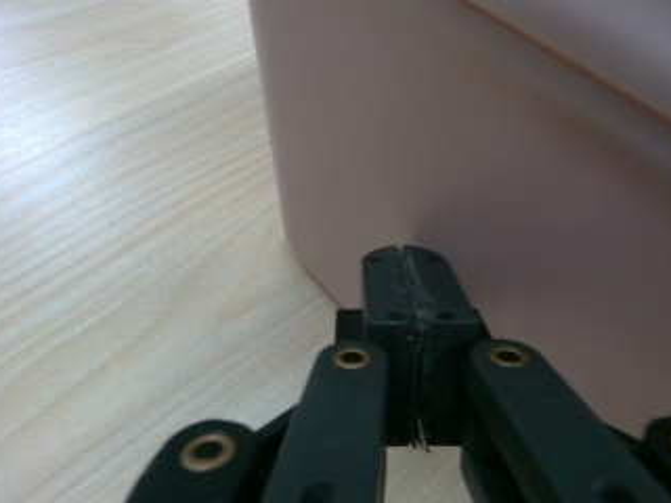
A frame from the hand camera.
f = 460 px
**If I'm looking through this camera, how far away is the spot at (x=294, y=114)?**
It's 11.8 centimeters away.

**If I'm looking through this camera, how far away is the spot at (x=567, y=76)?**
It's 5.7 centimeters away.

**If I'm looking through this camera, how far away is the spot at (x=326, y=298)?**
It's 17.8 centimeters away.

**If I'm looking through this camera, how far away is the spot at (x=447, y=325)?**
It's 7.7 centimeters away.

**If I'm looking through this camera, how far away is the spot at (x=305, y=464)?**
It's 5.3 centimeters away.

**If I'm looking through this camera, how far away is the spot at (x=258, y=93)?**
It's 24.8 centimeters away.

